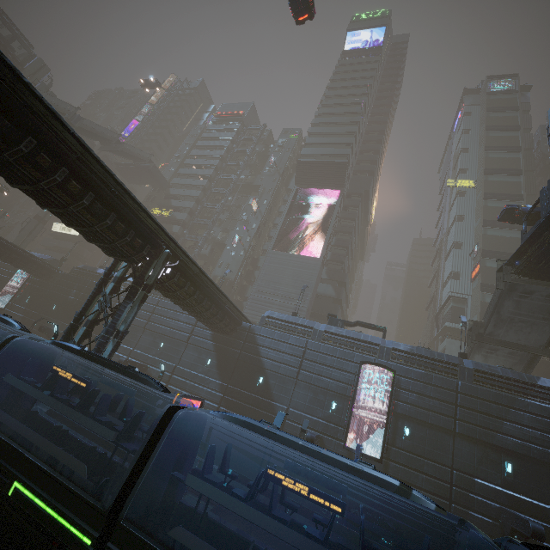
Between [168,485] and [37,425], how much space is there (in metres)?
7.38

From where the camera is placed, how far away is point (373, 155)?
179ft

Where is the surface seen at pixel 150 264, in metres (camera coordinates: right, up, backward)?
(-7.45, 0.64, -16.50)

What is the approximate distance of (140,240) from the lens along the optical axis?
1542 cm

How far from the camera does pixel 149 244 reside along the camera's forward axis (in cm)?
1573

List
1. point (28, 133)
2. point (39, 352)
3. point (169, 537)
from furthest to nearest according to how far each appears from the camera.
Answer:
point (39, 352), point (28, 133), point (169, 537)

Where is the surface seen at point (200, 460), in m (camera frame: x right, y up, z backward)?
(-6.00, -14.94, -22.19)

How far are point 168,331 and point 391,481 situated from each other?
89.0 feet

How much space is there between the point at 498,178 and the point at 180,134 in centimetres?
7769

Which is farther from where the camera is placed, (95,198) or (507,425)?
(507,425)

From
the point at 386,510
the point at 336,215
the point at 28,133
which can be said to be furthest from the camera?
the point at 336,215

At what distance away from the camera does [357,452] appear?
16.0 metres

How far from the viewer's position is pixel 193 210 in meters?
54.2

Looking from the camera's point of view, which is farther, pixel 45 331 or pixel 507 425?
pixel 45 331

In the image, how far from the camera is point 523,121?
2224 inches

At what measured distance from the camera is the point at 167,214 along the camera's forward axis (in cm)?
5388

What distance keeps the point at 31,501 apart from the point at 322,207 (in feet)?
222

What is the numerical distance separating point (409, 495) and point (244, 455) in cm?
1935

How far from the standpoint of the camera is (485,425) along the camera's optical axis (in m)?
19.4

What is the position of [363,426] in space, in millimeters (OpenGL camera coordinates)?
(6877, -11841, -21469)

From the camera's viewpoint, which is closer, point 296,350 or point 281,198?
point 296,350

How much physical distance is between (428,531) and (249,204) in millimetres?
49912

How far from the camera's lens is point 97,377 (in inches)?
572
